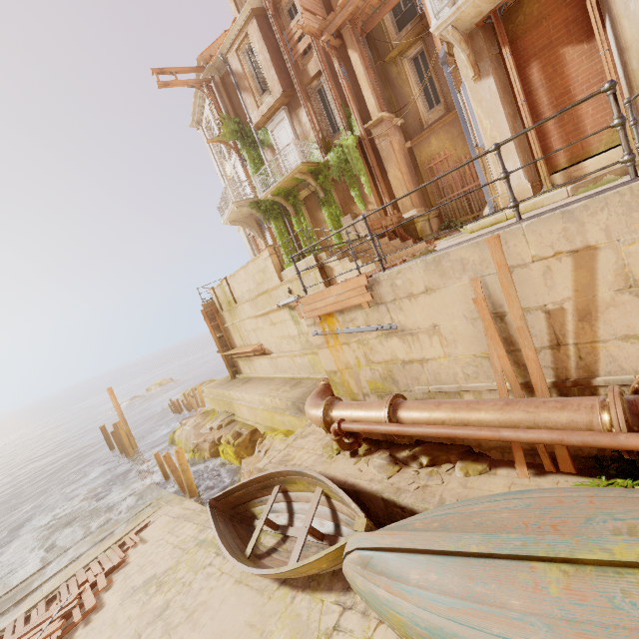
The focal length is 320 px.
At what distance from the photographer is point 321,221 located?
1767 cm

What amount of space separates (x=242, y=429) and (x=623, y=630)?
14981 millimetres

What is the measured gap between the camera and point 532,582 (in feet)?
8.37

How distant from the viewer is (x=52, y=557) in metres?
13.5

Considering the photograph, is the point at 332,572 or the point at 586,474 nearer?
the point at 586,474

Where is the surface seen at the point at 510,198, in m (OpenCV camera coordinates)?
(2.35, -1.49, 3.92)

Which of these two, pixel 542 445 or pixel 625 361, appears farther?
pixel 542 445

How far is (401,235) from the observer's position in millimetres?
13305

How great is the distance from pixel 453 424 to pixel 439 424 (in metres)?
0.21

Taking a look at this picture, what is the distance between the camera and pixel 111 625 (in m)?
7.08

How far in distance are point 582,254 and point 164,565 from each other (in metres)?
11.2

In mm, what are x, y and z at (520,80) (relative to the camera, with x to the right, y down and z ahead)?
(4880, -5800, 7750)

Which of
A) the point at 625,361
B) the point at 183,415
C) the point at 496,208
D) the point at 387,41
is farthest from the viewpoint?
the point at 183,415

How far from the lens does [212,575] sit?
6.77 m

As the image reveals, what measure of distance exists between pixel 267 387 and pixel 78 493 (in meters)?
18.8

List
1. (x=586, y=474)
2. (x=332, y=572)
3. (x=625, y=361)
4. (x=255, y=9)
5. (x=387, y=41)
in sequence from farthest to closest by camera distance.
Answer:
(x=255, y=9) → (x=387, y=41) → (x=332, y=572) → (x=586, y=474) → (x=625, y=361)

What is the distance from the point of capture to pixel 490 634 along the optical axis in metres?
2.57

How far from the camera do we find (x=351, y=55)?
13.5m

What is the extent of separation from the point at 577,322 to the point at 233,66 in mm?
20831

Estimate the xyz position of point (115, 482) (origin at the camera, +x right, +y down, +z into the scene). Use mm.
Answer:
(-13900, 11113, 21750)

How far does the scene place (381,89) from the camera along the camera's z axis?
14.7 m

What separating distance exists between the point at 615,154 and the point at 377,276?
6508 mm

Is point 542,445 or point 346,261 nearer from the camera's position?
point 542,445
